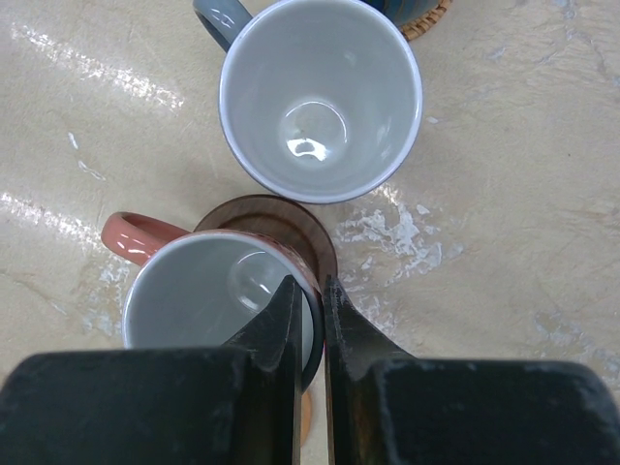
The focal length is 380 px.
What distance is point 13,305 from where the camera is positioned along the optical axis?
0.737 feet

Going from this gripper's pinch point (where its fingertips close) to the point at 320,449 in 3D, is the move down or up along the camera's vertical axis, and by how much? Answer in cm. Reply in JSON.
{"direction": "down", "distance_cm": 12.0}

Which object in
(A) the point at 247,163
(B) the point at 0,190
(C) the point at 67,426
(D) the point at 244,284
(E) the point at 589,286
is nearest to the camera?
(C) the point at 67,426

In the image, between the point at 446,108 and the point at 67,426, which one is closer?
the point at 67,426

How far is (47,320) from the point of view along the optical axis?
22.7cm

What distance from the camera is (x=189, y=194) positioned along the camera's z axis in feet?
0.726

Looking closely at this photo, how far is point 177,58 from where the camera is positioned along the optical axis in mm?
211

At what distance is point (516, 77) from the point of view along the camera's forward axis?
0.728ft

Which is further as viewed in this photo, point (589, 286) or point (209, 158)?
point (589, 286)

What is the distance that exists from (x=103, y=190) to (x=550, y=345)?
11.59 inches

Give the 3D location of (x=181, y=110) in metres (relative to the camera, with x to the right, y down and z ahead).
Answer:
(-0.077, -0.072, 0.215)

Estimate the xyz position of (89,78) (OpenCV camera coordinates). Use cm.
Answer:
(-12.7, -8.9, 21.0)

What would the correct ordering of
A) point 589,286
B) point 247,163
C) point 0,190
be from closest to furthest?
point 247,163 < point 0,190 < point 589,286

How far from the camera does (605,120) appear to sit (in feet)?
0.750

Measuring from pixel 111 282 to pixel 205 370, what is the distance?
0.735ft

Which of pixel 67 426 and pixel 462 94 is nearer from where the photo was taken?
pixel 67 426

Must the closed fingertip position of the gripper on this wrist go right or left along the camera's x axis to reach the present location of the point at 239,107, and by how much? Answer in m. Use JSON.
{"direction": "left", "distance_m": 0.026}

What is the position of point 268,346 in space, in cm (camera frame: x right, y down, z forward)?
(-1.0, 2.3, 8.0)

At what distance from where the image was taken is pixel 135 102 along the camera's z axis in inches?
8.38

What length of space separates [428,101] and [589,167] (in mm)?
109

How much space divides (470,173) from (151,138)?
0.188m

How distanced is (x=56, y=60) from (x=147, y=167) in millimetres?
74

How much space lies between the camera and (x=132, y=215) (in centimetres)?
16.2

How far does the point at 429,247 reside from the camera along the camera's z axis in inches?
9.18

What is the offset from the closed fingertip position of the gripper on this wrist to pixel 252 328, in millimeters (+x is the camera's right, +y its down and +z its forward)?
(-14, 4, -58)

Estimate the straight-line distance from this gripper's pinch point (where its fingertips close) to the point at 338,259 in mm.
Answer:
83

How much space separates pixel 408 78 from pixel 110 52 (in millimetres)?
172
